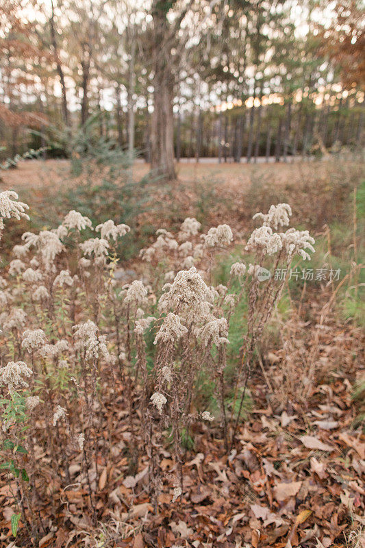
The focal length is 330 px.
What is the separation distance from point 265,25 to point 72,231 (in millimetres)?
18610

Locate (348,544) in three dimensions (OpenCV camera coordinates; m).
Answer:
(0.86, 1.40, 1.72)

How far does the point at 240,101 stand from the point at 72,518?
80.8 ft

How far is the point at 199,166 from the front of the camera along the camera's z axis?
62.7ft

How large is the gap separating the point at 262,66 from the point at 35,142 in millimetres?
16187

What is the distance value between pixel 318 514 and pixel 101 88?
60.7ft

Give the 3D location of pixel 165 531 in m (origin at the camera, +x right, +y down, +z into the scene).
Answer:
(-0.10, 1.47, 1.90)

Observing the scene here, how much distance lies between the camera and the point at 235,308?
262 cm

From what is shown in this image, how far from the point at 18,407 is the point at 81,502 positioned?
103 centimetres

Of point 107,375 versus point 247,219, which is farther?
point 247,219

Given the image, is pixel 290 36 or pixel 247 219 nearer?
pixel 247 219

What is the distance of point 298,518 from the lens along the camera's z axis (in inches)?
74.4

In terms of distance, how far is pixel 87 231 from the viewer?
547 centimetres

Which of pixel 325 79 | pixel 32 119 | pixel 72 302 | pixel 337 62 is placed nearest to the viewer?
pixel 72 302

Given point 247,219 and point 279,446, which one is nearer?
point 279,446

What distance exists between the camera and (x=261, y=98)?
73.6ft

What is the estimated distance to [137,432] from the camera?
2.45 metres

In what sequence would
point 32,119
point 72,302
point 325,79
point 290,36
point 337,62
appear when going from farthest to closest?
point 325,79 > point 290,36 > point 32,119 > point 337,62 > point 72,302

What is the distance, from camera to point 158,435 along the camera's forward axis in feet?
6.22

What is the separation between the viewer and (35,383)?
203cm

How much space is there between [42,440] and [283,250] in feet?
6.74

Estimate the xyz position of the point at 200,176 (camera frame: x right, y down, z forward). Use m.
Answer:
(0.60, -3.15, 10.73)

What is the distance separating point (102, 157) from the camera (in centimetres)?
564
